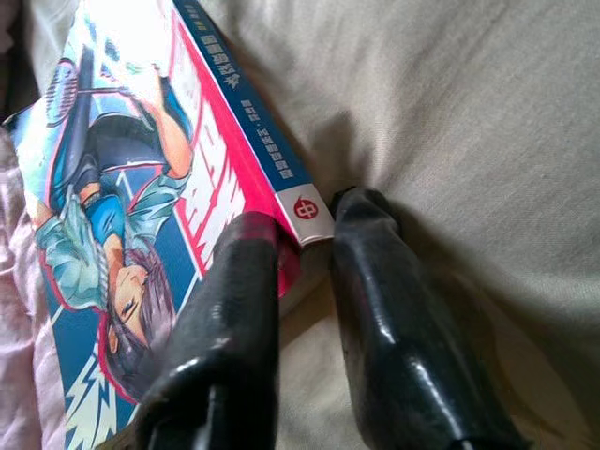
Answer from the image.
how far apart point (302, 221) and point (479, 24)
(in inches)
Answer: 2 inches
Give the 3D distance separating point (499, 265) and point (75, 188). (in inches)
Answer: 8 inches
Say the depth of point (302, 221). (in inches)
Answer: 4 inches
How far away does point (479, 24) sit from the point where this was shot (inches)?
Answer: 3 inches
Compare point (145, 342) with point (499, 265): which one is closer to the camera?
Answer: Point (499, 265)
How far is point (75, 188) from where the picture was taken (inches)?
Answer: 8 inches
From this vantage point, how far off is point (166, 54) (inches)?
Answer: 6 inches
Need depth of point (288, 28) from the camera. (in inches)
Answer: 5 inches
